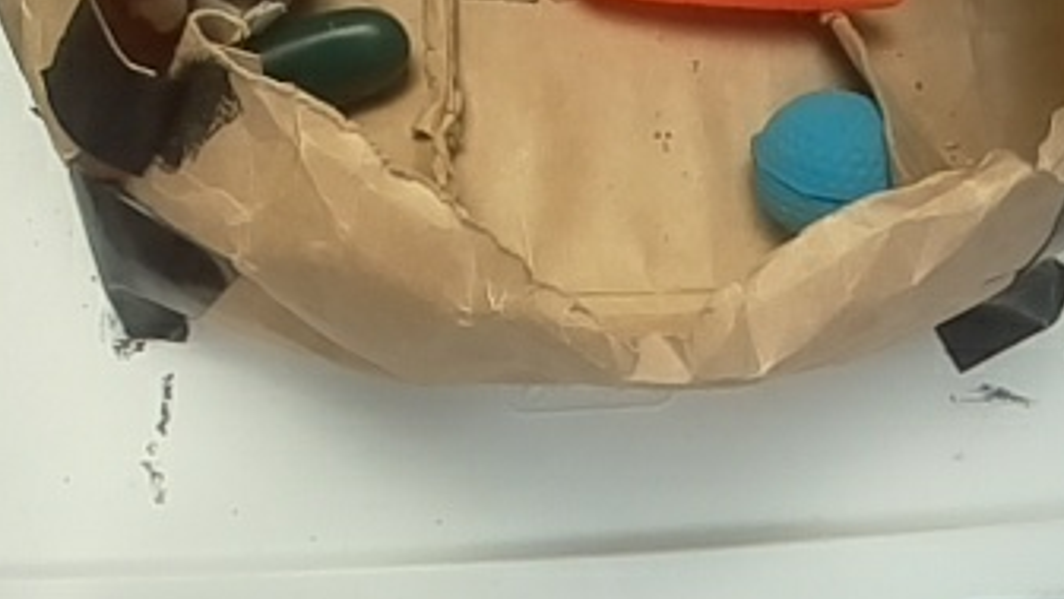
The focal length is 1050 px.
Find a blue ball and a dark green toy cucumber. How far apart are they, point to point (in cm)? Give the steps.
Blue ball: at (821, 150), depth ≈ 26.8 cm
Dark green toy cucumber: at (343, 55), depth ≈ 28.7 cm
Gap across the image ≈ 12.9 cm
Depth gap = 28.7 − 26.8 = 1.9 cm
Distance = √(gap across the image² + depth gap²) = √(12.9² + 1.9²) = 13.0 cm
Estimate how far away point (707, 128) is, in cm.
29.8
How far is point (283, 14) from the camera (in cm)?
29.6
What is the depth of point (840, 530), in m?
0.292
